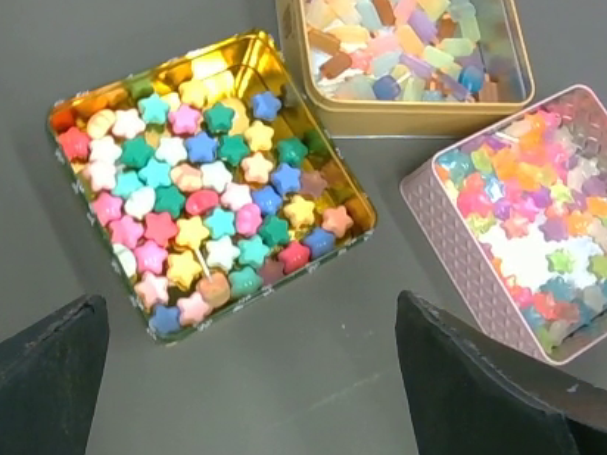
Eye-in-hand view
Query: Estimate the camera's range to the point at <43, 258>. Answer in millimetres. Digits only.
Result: 376
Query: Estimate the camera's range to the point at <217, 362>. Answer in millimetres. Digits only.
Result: 391
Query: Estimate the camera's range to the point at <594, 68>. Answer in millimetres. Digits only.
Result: 566
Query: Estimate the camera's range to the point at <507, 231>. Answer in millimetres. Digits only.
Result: 473
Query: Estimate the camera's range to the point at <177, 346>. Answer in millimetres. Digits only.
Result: 386
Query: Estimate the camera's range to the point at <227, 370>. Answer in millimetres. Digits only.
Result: 391
